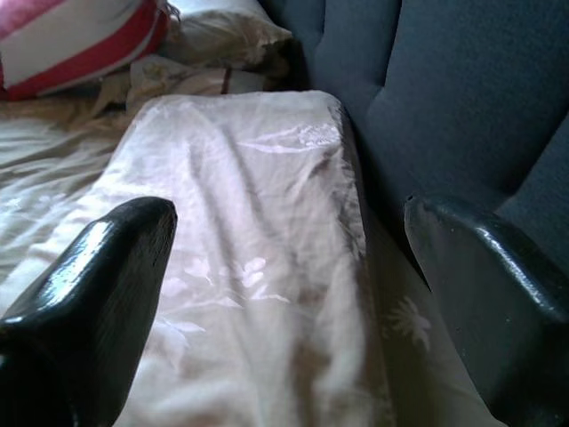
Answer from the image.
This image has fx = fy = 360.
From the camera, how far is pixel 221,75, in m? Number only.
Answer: 0.815
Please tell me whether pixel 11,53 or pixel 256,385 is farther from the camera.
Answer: pixel 11,53
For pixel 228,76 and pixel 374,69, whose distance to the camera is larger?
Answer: pixel 228,76
